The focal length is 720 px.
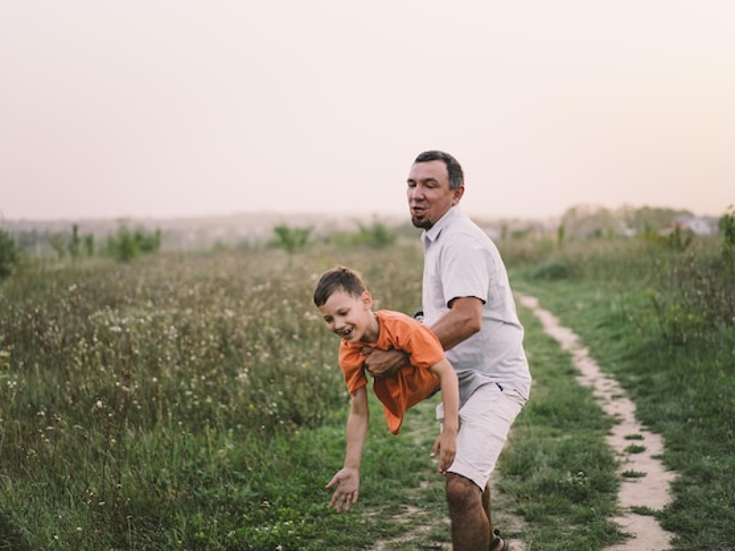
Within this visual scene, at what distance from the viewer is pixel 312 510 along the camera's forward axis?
5117mm

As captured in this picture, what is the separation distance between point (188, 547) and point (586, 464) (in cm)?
330

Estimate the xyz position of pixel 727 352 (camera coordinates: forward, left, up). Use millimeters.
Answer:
(7879, -3967, -845)

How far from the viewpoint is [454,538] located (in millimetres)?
3461

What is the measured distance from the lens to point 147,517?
477 centimetres

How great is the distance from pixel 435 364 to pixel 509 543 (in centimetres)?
195

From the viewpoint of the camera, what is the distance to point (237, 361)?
26.4 ft

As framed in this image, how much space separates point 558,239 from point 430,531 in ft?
75.8

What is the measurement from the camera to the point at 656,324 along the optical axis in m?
10.0

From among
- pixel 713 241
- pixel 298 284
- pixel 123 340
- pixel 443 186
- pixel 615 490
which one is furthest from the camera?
pixel 713 241

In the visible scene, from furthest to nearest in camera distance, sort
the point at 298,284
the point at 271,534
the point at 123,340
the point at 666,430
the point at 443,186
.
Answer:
the point at 298,284, the point at 123,340, the point at 666,430, the point at 271,534, the point at 443,186

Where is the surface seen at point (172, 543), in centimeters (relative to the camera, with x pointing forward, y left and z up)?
(446, 122, -167)

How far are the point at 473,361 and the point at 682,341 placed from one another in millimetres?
6035

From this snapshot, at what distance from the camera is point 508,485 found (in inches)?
219

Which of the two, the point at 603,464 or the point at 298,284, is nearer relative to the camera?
the point at 603,464

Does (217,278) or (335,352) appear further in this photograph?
(217,278)

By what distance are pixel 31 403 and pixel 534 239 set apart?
2478 cm

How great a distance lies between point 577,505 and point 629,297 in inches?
341

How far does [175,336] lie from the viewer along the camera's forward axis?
8117mm

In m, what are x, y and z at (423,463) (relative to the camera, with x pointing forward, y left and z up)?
(6.21, -0.49, -1.63)

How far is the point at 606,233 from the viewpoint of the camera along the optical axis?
2734 centimetres

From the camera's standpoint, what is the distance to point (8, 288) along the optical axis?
1217 cm

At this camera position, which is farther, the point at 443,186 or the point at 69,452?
the point at 69,452
